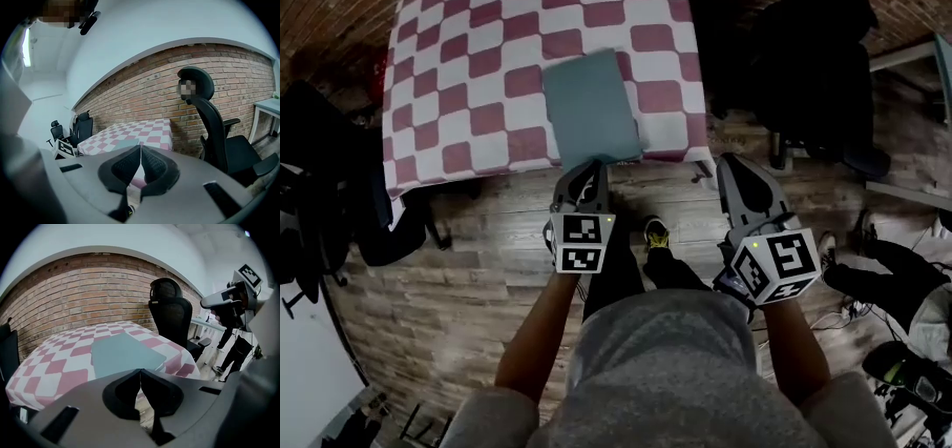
* **closest to lens, point x=134, y=137 or the notebook located at x=126, y=143:** The notebook located at x=126, y=143.
* **3D dist point x=119, y=112 to the notebook located at x=126, y=143:** 0.617 m.
* **point x=97, y=104 range from camera:** 1.120 m.
* **point x=191, y=106 observed depth:** 0.541 m.
* **closer to camera (point x=114, y=56 vs point x=119, y=112):** Point x=114, y=56.
* **point-to-point distance point x=111, y=62–point x=114, y=56:** 0.076 m.
* **point x=111, y=62 camera range:** 0.625 m.
